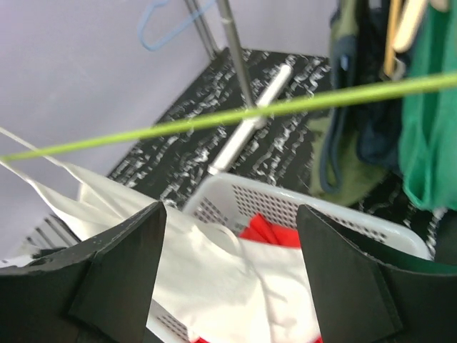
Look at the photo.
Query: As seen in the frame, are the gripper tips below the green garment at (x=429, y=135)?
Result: Yes.
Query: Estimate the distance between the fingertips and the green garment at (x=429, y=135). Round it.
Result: 0.26 m.
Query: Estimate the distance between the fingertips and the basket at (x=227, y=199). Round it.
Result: 0.37 m.
